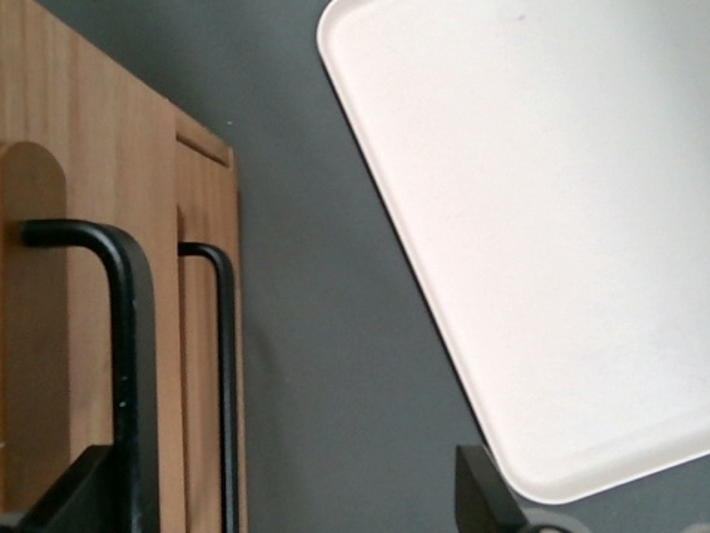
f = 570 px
- How far from the camera would you say pixel (450, 425) is? In centimeters, please.
- approximately 41.0 centimeters
- Now determine: pixel (70, 183) or pixel (464, 256), which is farther from the camera?
- pixel (464, 256)
- please estimate depth for pixel (92, 208)
In centimeters, please.
- approximately 19.9 centimeters
- What's the z-distance of pixel (305, 51) from the camera? In centimeters, please.
- approximately 42.5 centimeters
- Is it more than 20 centimeters from the camera to pixel (698, 221)? True or false?
- true
- Quick one: depth of pixel (479, 134)? In centimeters, please.
- approximately 41.0 centimeters
- Distance of pixel (698, 221) relative to pixel (464, 256)? In centimeters, please.
- approximately 15.5 centimeters
